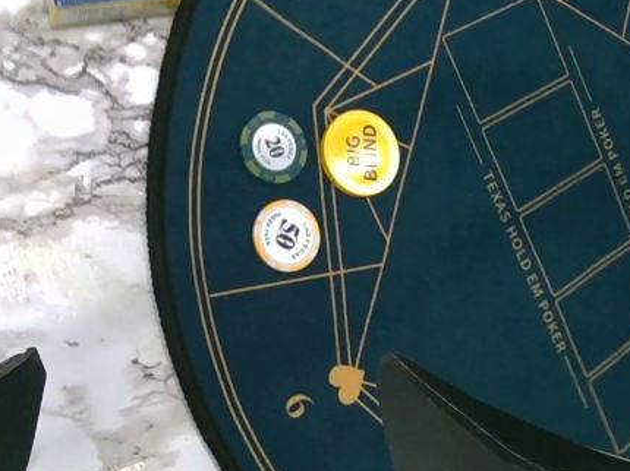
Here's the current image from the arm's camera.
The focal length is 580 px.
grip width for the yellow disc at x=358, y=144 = 5.0 cm
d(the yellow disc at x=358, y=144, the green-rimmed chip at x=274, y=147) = 5.2 cm
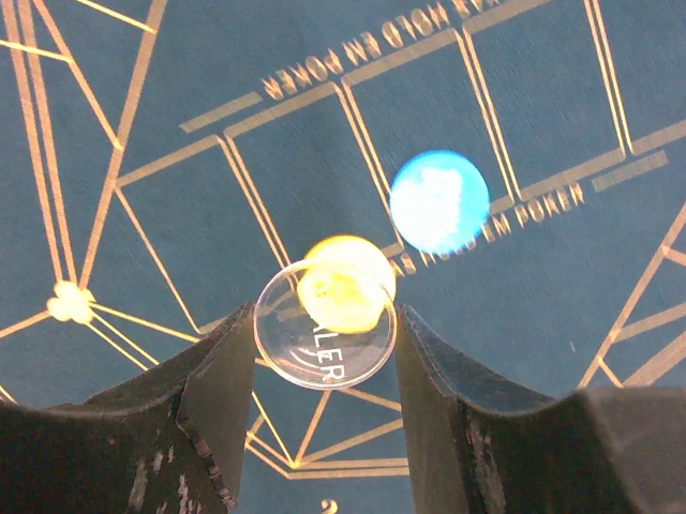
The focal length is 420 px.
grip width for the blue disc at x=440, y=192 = 5.2 cm
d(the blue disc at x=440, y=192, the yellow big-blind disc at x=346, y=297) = 10.7 cm
